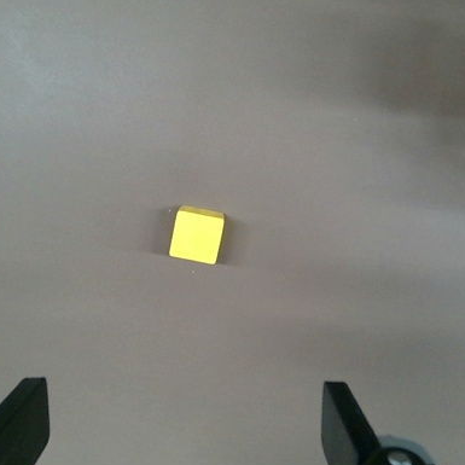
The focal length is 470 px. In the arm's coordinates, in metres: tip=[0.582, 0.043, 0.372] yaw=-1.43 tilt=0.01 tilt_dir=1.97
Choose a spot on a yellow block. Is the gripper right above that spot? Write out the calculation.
Yellow block: at (197, 233)
Spot straight below the gripper: (211, 242)
Error right in the image ≈ -0.015 m
Error up in the image ≈ 0.010 m
Image right, in the arm's axes = (cos(yaw), sin(yaw)) = (cos(-1.43), sin(-1.43)) = (0.140, -0.990)
Image up, in the arm's axes = (-sin(yaw), cos(yaw)) = (0.990, 0.140)
Move = error right * image right + error up * image up = -0.015 * (0.140, -0.990) + 0.010 * (0.990, 0.140) = (0.008, 0.016) m
New position = tip + move = (0.582, 0.043) + (0.008, 0.016) = (0.590, 0.059) m
Distance to move = sqrt(0.008^2 + 0.016^2) = 0.018 m
Lined up (within 0.02 m)? 0.018 < 0.02, so yes
